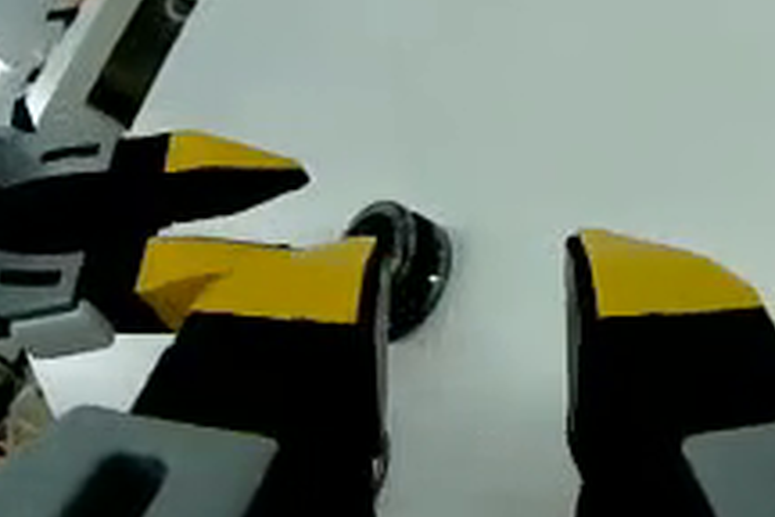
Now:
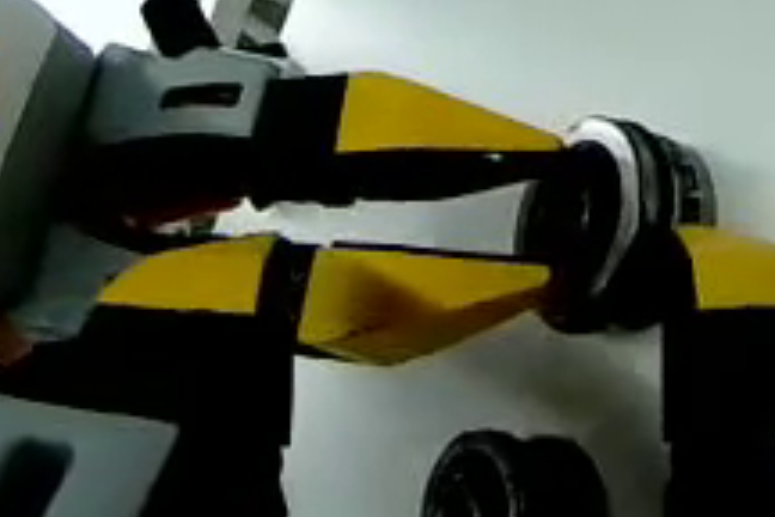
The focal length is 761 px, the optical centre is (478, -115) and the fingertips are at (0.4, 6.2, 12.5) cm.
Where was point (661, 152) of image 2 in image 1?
[430, 222]
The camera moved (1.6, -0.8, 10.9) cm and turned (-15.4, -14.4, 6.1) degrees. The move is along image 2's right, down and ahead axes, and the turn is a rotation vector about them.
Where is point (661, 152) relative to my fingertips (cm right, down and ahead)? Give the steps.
In image 1: (430, 222)
Lens distortion: too large to triangulate
Depth ≈ 13.1 cm
Right of the camera ≈ 3.4 cm
Down from the camera ≈ 4.9 cm
From the fingertips = (right, down, depth) - fingertips = (3.4, 4.9, 13.1) - (0.4, 6.2, 12.5) = (3.0, -1.3, 0.6) cm
Would closing now pinch that exact spot? maybe
